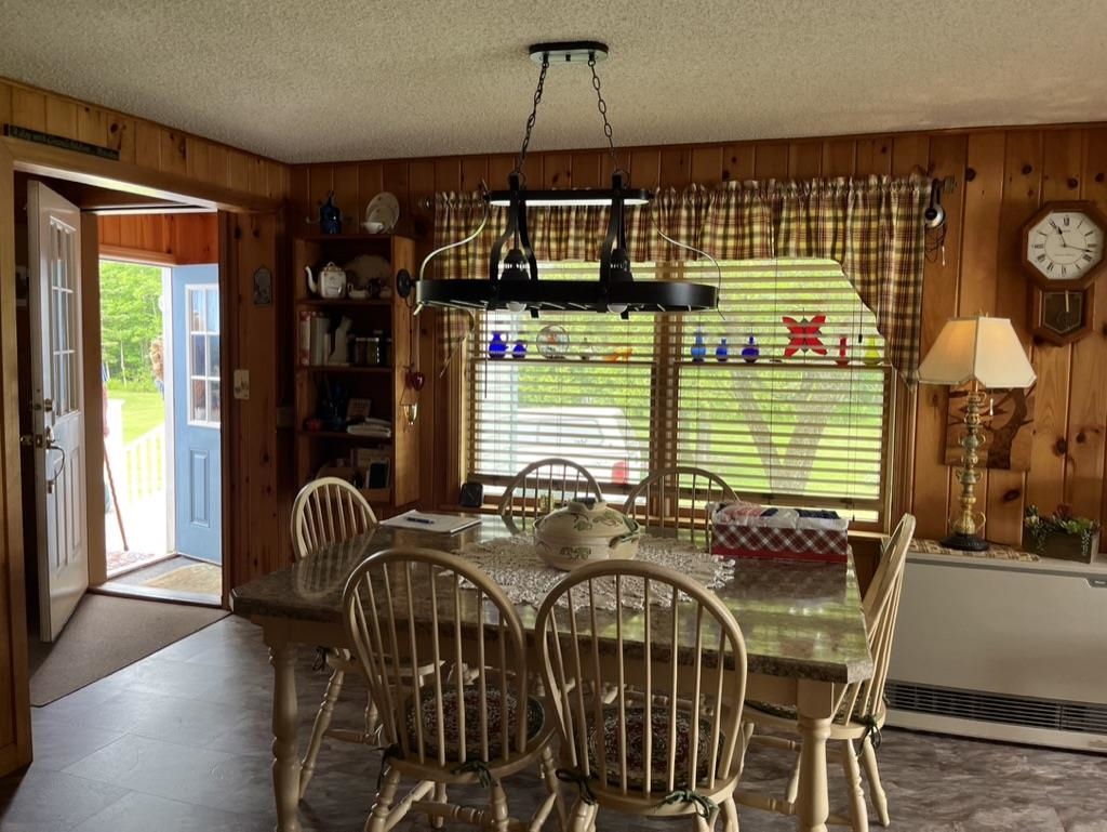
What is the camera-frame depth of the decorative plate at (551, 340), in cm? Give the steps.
Edge pixels: (551, 325), (551, 359)
Actual size across the line of sight ~ 16.5 cm
Apparent size = 359 - 325 = 34 px
Focal length ~ 910 px
Depth = focal length * actual size / apparent size = 910 * 16.5 / 34 = 441.6 cm
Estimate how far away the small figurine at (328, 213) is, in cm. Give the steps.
Edge pixels: (330, 191), (330, 234)
Actual size across the line of sight ~ 20.8 cm
Apparent size = 234 - 191 = 43 px
Depth = focal length * actual size / apparent size = 910 * 20.8 / 43 = 440.2 cm
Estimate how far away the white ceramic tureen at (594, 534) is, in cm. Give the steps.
Edge pixels: (535, 544), (638, 525)
Actual size across the line of sight ~ 30.4 cm
Apparent size = sqrt((638 - 535)**2 + (544 - 525)**2) = 105 px
Depth = focal length * actual size / apparent size = 910 * 30.4 / 105 = 263.5 cm
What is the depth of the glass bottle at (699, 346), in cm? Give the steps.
Edge pixels: (698, 329), (698, 363)
Actual size across the line of sight ~ 15.5 cm
Apparent size = 363 - 329 = 34 px
Depth = focal length * actual size / apparent size = 910 * 15.5 / 34 = 414.9 cm
